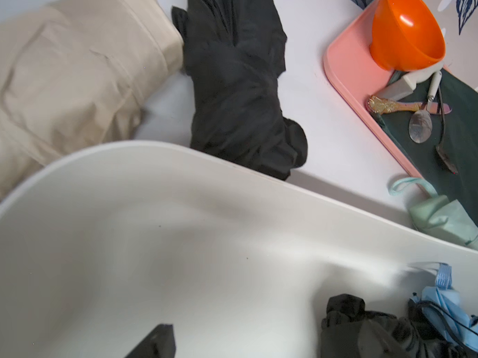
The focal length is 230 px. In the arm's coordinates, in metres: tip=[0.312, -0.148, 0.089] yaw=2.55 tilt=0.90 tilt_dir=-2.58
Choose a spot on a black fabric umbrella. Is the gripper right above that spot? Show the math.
Black fabric umbrella: at (231, 31)
Where the gripper would land: (216, 313)
Offset right in the image: about -0.017 m (measured in the arm's xy plane; from this camera angle, the point appears right of the landing spot)
Offset up in the image: about 0.176 m
Image right, in the arm's axes = (cos(yaw), sin(yaw)) = (cos(2.55), sin(2.55)) = (-0.830, 0.558)
Image up, in the arm's axes = (-sin(yaw), cos(yaw)) = (-0.558, -0.830)
Move = offset right * image right + offset up * image up = -0.017 * (-0.830, 0.558) + 0.176 * (-0.558, -0.830) = (-0.084, -0.156) m
New position = tip + move = (0.312, -0.148) + (-0.084, -0.156) = (0.228, -0.304) m
Distance to move = sqrt((-0.084)^2 + (-0.156)^2) = 0.177 m
Lined up (within 0.02 m)? 0.177 >= 0.02, so no
